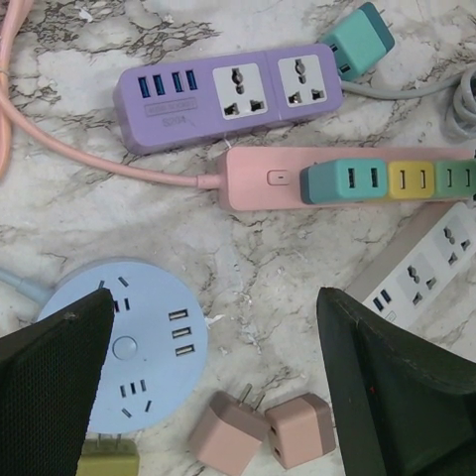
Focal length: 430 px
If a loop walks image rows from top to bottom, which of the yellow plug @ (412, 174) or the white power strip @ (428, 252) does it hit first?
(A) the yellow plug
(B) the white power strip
(A) the yellow plug

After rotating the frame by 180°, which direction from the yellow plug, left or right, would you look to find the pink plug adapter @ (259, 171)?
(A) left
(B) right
(B) right

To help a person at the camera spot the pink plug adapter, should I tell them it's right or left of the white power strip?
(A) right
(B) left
(B) left

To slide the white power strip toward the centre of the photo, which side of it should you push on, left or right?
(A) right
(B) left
(A) right

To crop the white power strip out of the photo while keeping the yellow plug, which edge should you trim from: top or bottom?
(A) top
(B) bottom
(B) bottom

